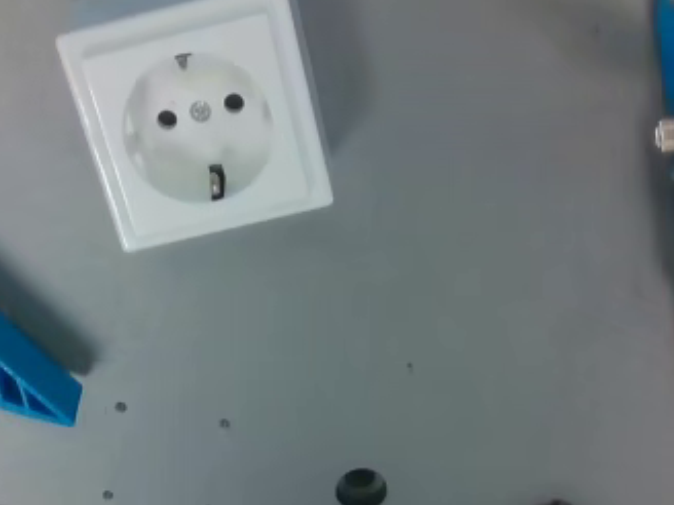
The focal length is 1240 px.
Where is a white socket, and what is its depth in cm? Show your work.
Position in the image: (188, 64)
Edge pixels: (84, 129), (310, 74)
Span in pixels = √((310 - 84)² + (129 - 74)²) = 233 px
Real span ≈ 6.0 cm
Distance = focal length × real span / span in pixels = 1240 × 6.0 / 233 = 31.9 cm
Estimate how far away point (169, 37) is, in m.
0.309
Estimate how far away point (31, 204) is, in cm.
38.2
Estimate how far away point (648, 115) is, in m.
0.377
